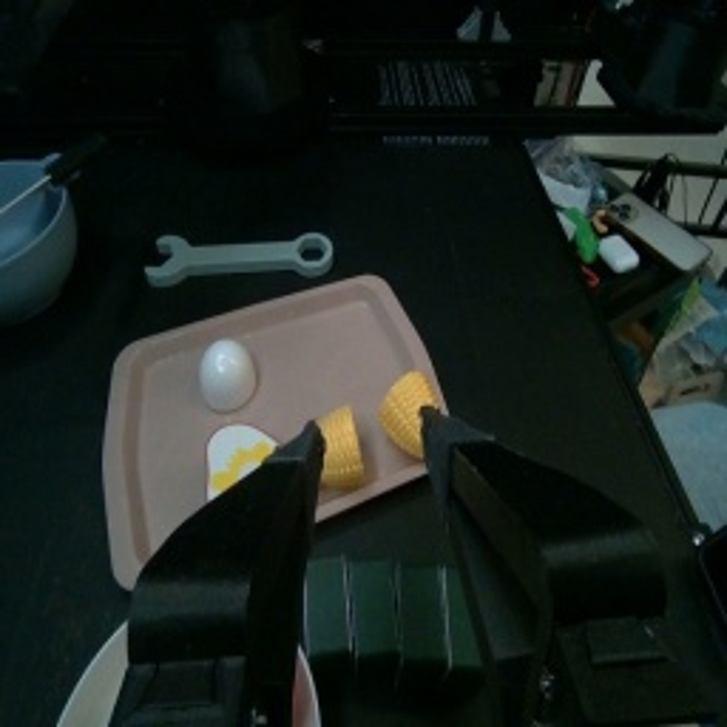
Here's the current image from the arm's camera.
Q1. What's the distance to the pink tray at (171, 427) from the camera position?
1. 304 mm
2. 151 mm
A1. 1

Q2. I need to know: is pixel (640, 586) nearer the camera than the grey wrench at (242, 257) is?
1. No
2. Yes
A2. 2

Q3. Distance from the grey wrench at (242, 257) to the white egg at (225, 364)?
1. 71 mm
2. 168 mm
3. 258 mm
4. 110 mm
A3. 4

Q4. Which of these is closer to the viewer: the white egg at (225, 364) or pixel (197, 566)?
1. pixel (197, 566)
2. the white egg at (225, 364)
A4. 1

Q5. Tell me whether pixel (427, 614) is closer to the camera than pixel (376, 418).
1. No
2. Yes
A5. 2

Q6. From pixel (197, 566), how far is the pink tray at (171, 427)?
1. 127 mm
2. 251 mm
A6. 2

